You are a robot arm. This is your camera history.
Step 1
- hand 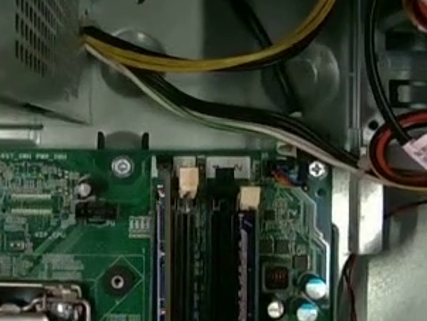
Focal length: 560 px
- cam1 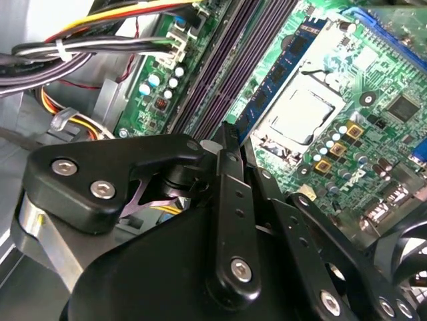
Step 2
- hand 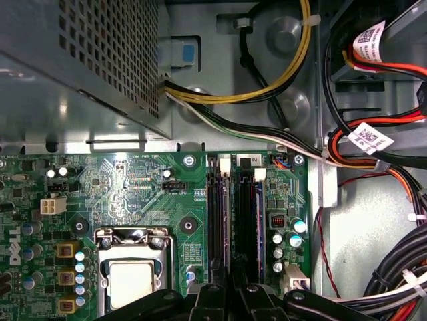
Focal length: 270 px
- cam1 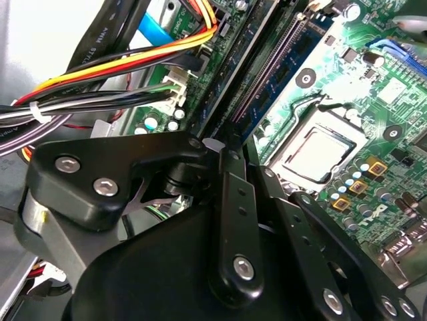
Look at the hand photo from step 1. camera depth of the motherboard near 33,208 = 20.5 cm
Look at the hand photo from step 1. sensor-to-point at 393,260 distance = 23.8 cm
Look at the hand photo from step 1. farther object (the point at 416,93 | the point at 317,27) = the point at 416,93
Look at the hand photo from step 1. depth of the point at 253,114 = 21.5 cm
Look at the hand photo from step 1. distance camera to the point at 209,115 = 21.2 cm
